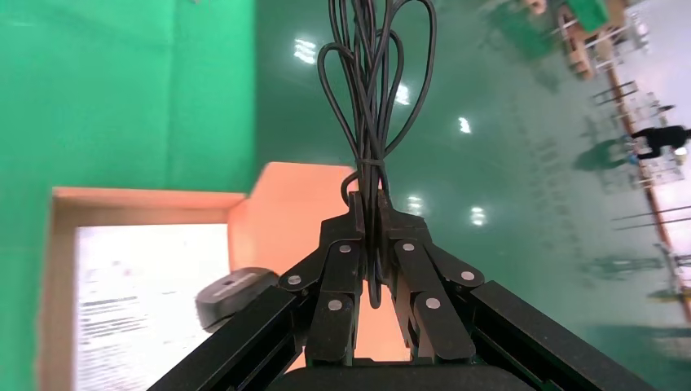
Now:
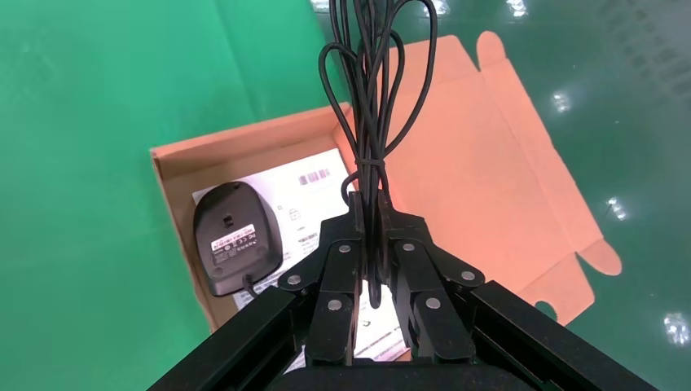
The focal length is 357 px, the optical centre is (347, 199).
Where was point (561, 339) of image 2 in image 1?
on the gripper
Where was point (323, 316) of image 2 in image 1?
on the gripper
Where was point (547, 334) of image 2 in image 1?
on the gripper
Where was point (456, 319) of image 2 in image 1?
on the gripper
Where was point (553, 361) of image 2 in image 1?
on the gripper
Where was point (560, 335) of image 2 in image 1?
on the gripper
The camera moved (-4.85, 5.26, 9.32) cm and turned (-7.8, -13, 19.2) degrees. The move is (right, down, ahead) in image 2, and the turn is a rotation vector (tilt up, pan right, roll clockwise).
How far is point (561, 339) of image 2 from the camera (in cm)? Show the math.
In image 1: it moves with the camera, so can't triangulate
Depth by eye ≈ 7.9 cm
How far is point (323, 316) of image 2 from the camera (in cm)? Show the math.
In image 1: it moves with the camera, so can't triangulate
Depth by eye ≈ 8.6 cm
